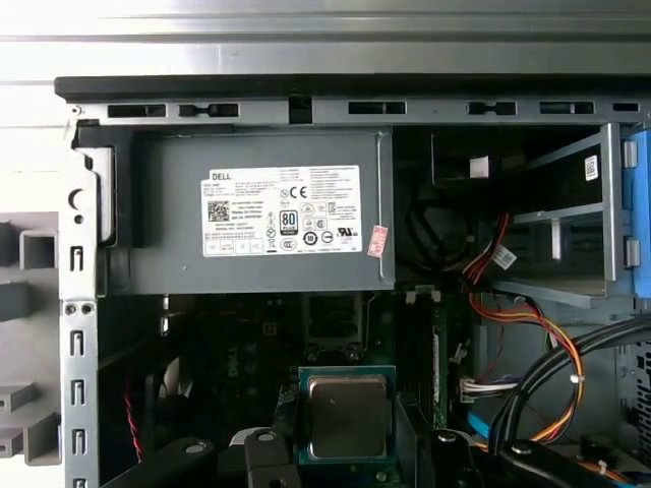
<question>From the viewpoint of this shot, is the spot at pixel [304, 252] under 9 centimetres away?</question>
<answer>No.</answer>
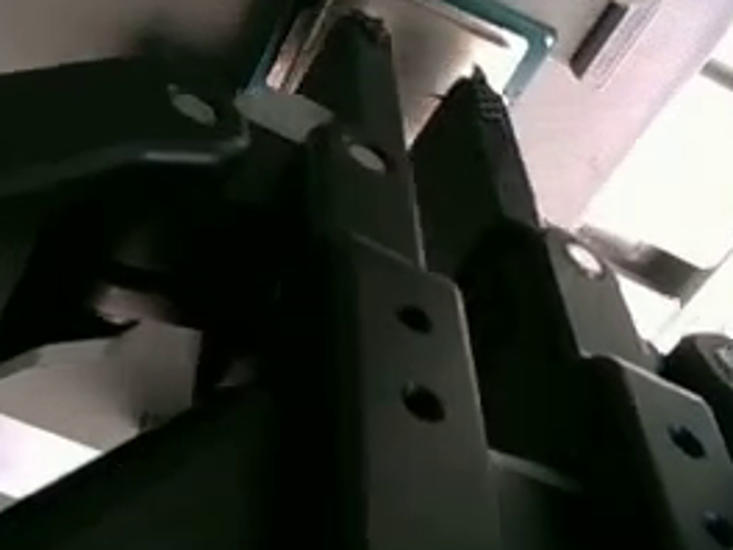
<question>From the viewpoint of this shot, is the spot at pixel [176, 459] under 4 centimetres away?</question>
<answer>No.</answer>
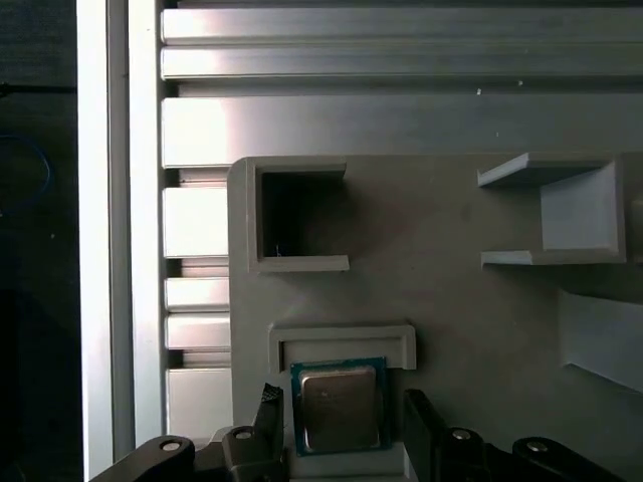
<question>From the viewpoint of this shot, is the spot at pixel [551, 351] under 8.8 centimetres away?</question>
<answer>No.</answer>
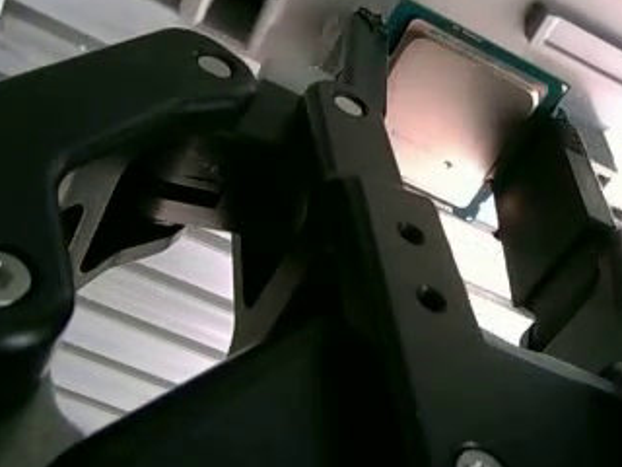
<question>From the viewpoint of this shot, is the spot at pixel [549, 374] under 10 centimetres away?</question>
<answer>Yes.</answer>
